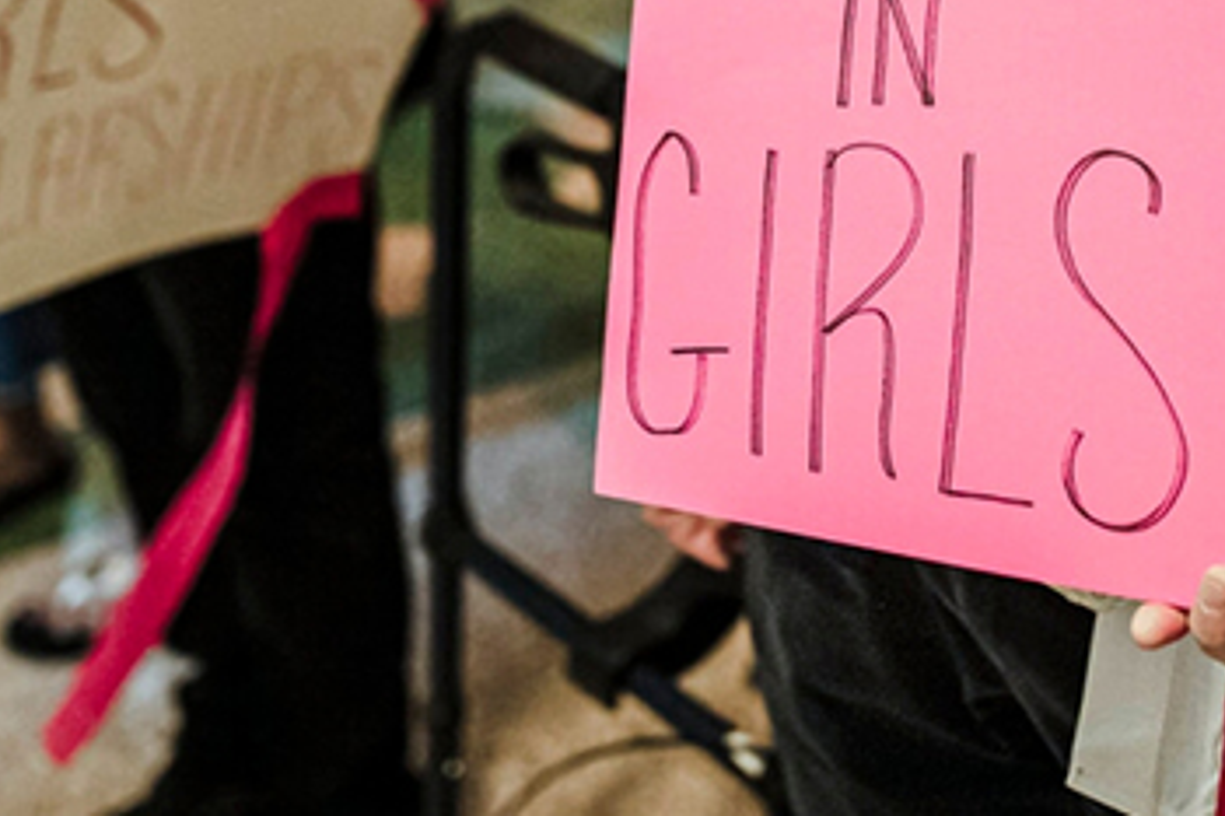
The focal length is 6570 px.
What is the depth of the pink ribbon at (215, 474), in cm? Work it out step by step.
Edges: (334, 178), (79, 751)
Physical size ≈ 28.8 cm
Apparent size = √((334 − 79)² + (751 − 178)²) = 627 px
Distance from the camera = focal length × physical size ÷ apparent size = 6570 × 28.8 ÷ 627 = 301.8 cm
